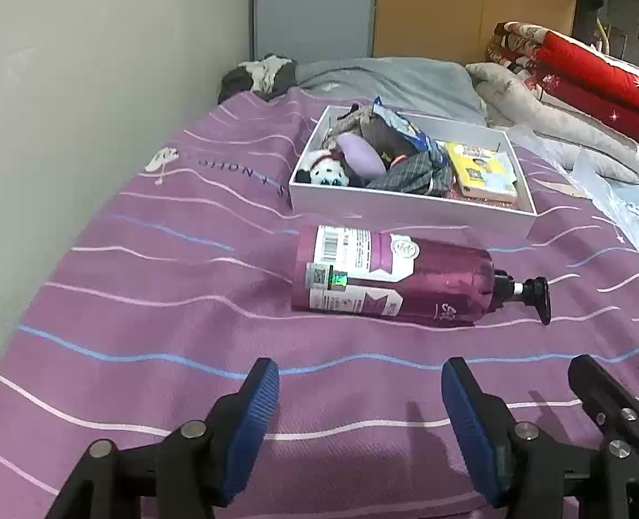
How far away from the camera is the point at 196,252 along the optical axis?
23.8cm

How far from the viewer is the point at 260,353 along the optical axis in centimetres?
18.5

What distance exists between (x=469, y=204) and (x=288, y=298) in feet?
0.687

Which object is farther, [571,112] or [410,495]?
[571,112]

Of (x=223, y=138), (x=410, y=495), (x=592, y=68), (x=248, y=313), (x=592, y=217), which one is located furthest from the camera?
(x=592, y=68)

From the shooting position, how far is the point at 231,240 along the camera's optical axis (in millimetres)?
267

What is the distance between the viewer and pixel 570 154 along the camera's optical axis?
0.714m

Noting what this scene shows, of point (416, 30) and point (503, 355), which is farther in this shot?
point (416, 30)

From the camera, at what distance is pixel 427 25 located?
36.87 inches

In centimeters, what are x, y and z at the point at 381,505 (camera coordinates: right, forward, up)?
(2.3, 10.9, -10.1)

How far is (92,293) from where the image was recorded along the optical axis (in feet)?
0.665

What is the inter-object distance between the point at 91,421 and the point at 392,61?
3.656 feet

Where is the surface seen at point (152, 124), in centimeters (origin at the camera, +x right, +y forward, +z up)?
(-33.6, 57.2, 26.9)

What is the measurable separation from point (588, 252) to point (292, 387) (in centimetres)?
30.7

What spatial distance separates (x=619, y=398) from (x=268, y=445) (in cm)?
15.3

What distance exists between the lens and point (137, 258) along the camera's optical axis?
0.229 meters

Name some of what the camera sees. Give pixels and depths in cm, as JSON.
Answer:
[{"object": "yellow tissue pack", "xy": [483, 171], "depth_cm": 34.2}, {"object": "magenta plastic pump bottle", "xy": [395, 277], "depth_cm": 20.0}, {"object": "shallow white box", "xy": [406, 204], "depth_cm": 33.0}, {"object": "lilac soft pouch", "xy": [359, 156], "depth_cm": 35.7}, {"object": "purple striped bedspread", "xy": [155, 335], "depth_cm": 17.7}, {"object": "spotted plush dog", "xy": [326, 171], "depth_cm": 36.0}]

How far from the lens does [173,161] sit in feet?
1.163
